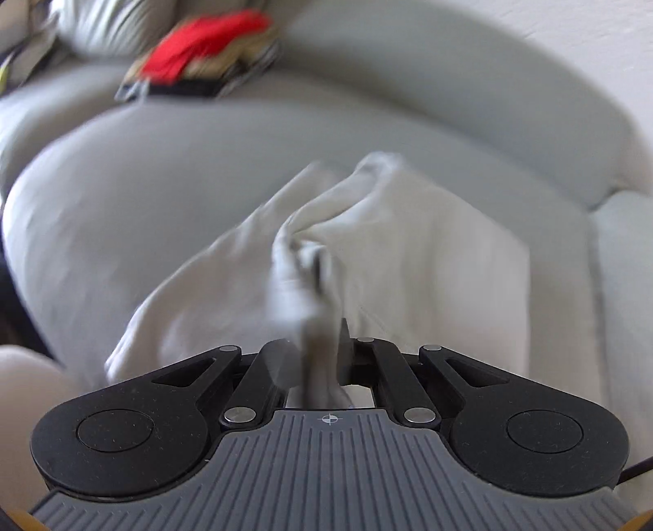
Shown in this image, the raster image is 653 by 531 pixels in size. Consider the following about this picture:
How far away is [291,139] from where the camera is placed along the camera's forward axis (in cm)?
40.4

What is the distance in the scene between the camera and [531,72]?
0.408m

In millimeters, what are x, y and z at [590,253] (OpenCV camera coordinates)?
(442, -17, 381)

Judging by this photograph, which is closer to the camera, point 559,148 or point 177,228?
point 177,228

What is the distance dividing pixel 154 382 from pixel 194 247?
0.632 ft

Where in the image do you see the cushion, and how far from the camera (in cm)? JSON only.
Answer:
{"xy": [143, 192], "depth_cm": 27.4}

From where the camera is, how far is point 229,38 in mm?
423

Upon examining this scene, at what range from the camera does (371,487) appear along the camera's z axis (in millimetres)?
42

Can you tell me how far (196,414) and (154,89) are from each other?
1.943 feet

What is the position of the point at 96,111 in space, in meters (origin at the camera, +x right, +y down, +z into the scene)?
(-0.488, -0.313, 0.423)

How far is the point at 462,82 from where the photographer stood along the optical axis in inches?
18.72

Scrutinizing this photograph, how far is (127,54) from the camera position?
519 mm

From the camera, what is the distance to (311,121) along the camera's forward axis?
0.456 meters

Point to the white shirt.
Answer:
(408, 253)

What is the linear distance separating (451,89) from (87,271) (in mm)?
633

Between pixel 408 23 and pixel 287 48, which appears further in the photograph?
pixel 287 48

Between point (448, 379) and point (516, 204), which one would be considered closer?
point (448, 379)

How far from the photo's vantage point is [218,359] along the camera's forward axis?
0.079 metres

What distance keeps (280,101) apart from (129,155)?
0.967 feet
